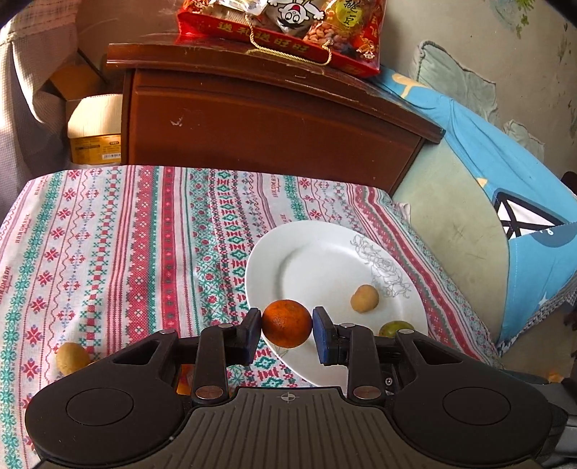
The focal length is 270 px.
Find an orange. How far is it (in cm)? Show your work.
Position in the image: (287, 323)
Edge pixels: (287, 299), (287, 348)
Apparent span = 348 - 299 = 49 px
Physical span ≈ 2.7 cm
Depth = focal length · physical span / apparent span = 270 · 2.7 / 49 = 14.9 cm
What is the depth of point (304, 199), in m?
0.362
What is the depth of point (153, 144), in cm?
28.9
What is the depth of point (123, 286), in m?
0.193
